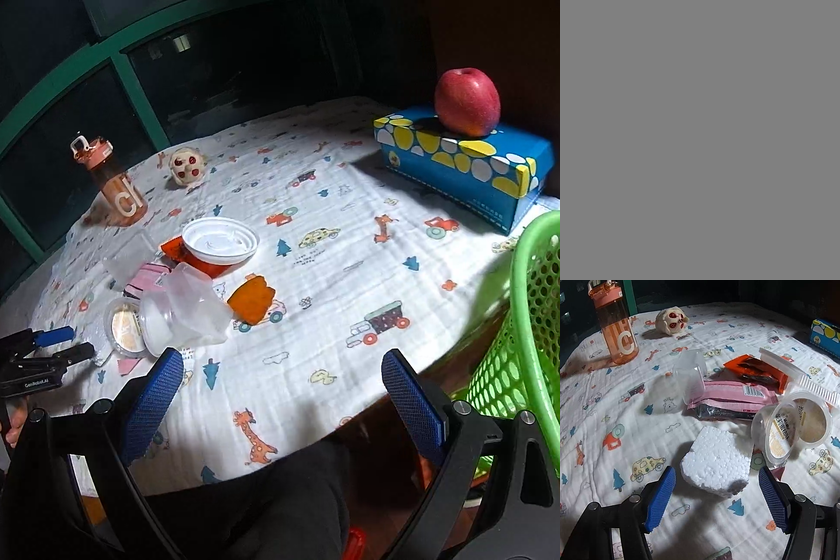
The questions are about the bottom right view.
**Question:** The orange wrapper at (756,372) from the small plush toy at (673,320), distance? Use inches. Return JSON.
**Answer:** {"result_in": 11.2}

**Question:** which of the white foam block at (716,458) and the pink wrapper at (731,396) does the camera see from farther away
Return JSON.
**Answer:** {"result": "pink wrapper"}

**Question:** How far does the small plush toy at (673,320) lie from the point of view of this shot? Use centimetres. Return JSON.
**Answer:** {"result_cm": 32.0}

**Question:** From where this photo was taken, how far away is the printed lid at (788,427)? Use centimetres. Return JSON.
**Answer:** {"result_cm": 16.3}

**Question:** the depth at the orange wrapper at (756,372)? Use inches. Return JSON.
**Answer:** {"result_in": 8.7}

